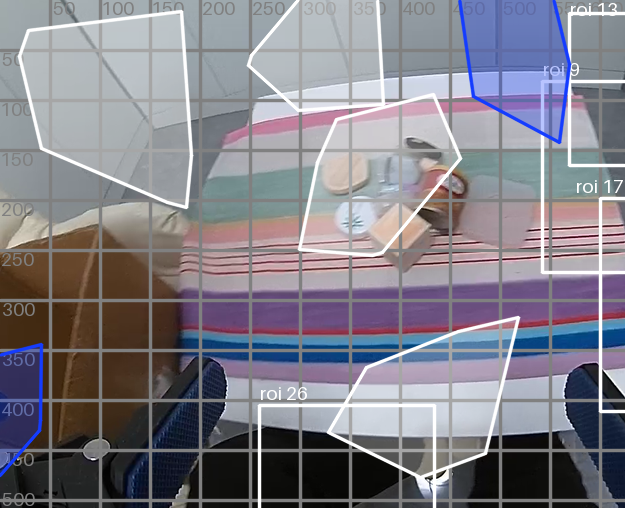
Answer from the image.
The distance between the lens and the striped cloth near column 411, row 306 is 18 inches.
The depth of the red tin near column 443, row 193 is 17 inches.
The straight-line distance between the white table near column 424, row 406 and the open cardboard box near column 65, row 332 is 25 inches.
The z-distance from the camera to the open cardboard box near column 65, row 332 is 26 inches.
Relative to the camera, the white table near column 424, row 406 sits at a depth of 15 inches.
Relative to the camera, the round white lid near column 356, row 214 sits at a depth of 20 inches.
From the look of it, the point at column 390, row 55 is 45 inches from the camera.
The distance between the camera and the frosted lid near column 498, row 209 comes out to 18 inches.
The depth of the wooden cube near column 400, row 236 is 17 inches.
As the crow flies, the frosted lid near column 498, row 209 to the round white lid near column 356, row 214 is 7 inches.
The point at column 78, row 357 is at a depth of 14 inches.
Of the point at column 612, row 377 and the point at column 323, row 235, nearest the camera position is the point at column 612, row 377.
